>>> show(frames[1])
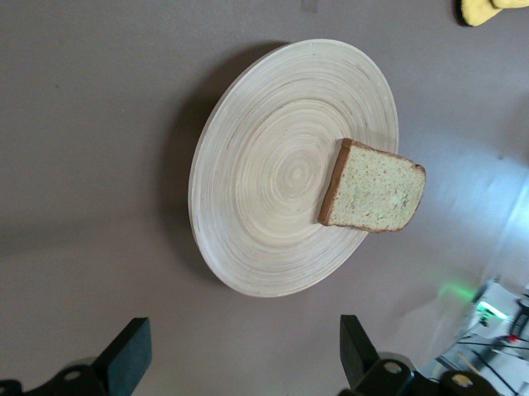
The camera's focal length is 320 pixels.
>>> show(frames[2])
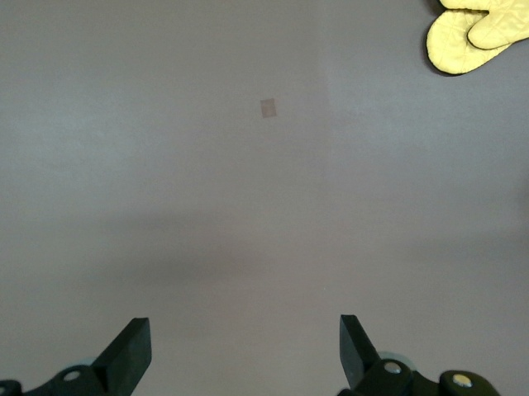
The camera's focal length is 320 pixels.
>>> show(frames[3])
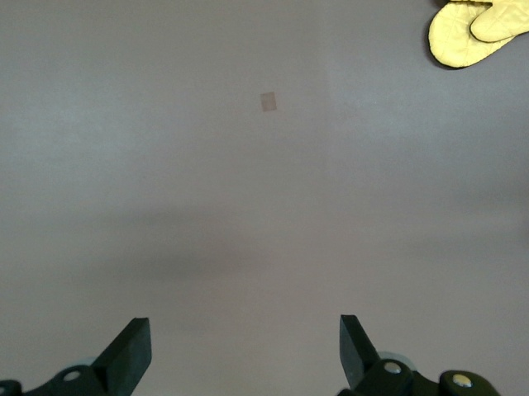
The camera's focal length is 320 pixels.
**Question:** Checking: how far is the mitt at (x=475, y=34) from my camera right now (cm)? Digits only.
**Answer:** 48.1

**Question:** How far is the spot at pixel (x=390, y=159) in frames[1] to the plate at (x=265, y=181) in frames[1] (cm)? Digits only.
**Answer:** 17.5

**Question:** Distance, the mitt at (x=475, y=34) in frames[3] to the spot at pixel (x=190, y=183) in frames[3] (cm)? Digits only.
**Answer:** 50.6

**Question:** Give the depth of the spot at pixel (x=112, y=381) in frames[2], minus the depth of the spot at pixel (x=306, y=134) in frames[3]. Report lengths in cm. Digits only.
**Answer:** -41.8

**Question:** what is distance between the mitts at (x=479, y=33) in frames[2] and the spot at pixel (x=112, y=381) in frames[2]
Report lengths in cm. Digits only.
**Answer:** 62.0

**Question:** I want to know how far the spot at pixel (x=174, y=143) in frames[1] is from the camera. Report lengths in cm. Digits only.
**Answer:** 30.4

